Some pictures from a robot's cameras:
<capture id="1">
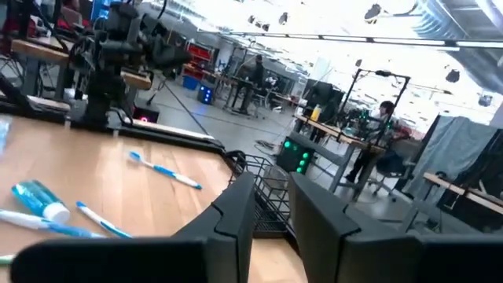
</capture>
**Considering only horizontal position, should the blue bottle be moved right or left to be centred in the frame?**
Right

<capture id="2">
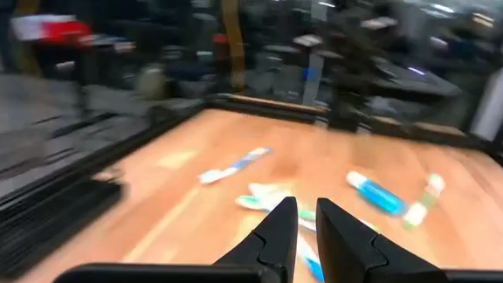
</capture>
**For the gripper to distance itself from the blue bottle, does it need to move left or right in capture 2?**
Left

